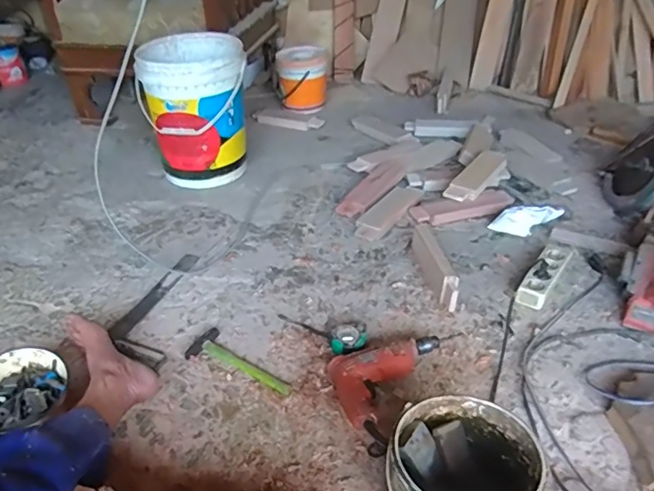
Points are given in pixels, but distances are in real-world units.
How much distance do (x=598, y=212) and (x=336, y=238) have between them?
676 millimetres

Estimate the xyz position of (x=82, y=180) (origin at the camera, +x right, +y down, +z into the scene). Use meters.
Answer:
(-0.797, -0.211, 1.625)

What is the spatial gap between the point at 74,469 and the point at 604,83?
2127mm

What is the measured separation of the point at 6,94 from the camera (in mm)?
2257

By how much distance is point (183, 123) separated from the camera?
145.9 cm

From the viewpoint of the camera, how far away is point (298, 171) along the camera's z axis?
1.664 metres

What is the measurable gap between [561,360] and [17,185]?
1.608 meters

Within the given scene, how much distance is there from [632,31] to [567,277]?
1.328m

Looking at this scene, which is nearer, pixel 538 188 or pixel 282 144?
pixel 538 188

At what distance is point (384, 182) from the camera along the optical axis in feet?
5.003

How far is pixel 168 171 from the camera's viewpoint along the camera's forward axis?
159.3 cm

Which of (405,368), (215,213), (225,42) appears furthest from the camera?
(225,42)

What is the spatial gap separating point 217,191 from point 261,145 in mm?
381

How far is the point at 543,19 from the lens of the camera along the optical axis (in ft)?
6.823

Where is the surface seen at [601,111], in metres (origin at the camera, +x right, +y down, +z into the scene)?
(0.908, -0.438, 1.917)

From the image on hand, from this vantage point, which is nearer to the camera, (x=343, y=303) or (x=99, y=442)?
(x=99, y=442)

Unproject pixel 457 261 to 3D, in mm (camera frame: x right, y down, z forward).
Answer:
(301, 43, 1266)

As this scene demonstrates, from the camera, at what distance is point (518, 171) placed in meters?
1.616

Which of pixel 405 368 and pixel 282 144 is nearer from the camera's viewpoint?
pixel 405 368

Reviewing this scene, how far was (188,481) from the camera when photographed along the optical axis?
0.786 meters

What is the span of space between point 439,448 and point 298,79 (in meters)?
1.567

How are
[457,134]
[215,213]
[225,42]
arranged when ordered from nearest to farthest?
[215,213]
[225,42]
[457,134]

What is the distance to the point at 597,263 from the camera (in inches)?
48.83
